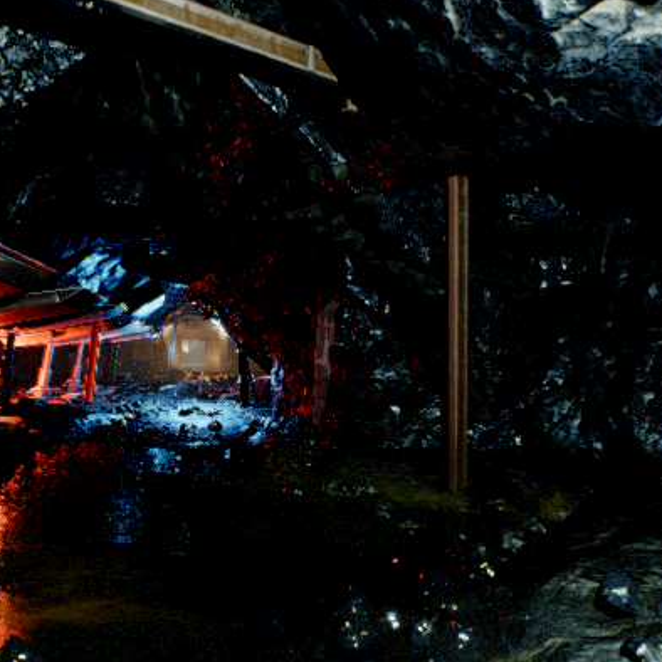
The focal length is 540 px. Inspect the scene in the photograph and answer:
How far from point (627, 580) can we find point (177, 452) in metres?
6.60

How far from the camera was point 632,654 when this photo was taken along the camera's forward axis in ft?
8.09

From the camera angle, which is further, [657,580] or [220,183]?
[220,183]

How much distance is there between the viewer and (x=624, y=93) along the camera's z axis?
133 inches

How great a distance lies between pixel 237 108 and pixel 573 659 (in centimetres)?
583

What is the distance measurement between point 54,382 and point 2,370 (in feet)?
33.1

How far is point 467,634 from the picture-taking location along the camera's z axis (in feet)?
9.70

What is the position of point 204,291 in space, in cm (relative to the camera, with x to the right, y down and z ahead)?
(-279, -79, 1137)

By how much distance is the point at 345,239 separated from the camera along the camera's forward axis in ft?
25.6

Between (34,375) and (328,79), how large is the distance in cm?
1752

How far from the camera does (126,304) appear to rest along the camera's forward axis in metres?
12.2

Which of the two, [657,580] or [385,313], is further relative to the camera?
[385,313]

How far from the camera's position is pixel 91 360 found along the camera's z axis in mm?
11907

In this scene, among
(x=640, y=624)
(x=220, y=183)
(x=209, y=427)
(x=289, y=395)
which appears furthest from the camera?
(x=289, y=395)

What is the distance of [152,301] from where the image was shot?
12.7m

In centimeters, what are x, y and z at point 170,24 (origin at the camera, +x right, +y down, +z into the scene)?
(-129, -235, 436)

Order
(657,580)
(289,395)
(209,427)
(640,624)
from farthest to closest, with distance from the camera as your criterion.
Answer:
(289,395) → (209,427) → (657,580) → (640,624)

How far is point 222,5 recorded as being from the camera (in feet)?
19.7

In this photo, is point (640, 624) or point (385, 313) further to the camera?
point (385, 313)

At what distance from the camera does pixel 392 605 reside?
3.53 metres

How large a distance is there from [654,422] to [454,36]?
230 inches

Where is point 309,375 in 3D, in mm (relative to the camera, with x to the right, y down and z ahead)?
(-472, 885, 10068)

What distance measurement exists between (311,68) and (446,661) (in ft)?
15.6
